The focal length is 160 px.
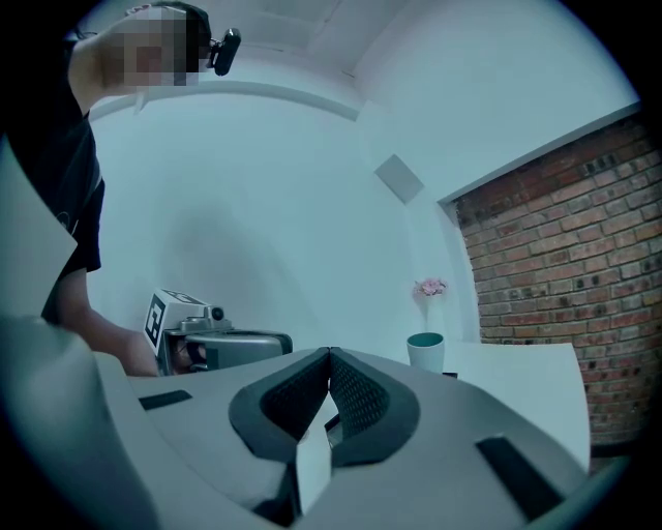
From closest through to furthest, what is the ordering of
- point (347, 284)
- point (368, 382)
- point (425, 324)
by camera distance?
point (368, 382) < point (347, 284) < point (425, 324)

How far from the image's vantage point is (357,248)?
54.5cm

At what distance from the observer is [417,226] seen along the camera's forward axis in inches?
25.83

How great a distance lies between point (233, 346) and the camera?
0.108m

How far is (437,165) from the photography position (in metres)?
0.555

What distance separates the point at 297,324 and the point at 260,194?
1.350 ft

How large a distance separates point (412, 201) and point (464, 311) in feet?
1.792

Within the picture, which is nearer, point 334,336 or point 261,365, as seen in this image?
point 261,365

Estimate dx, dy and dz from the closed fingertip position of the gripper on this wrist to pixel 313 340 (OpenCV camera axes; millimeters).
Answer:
(-44, 159, 315)

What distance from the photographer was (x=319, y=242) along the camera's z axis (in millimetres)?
489

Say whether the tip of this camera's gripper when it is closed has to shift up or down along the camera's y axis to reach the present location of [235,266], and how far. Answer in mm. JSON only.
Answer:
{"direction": "up", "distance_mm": 52}

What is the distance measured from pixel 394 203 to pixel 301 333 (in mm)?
680

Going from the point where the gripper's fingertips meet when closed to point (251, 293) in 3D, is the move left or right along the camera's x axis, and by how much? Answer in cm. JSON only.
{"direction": "left", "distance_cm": 20.4}

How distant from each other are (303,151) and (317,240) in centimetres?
39.1

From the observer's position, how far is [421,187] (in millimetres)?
601

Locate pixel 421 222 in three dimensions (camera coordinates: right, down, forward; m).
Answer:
(0.405, -0.199, 0.635)

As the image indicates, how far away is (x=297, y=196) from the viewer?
0.492 m

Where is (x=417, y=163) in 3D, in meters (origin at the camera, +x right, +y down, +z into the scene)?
(0.425, -0.512, 0.635)

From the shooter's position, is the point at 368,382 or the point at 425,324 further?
the point at 425,324

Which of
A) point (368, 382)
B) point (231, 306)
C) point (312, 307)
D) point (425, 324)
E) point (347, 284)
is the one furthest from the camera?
point (425, 324)

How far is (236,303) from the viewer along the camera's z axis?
0.361 m

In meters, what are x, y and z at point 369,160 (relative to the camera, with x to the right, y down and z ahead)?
(0.186, -0.515, 0.669)

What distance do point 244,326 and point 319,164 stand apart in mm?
623

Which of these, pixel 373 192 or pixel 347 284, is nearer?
pixel 347 284

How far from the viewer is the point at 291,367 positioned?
0.233ft

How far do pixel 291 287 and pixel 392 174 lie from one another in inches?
25.20

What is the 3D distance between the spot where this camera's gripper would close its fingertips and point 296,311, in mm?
334
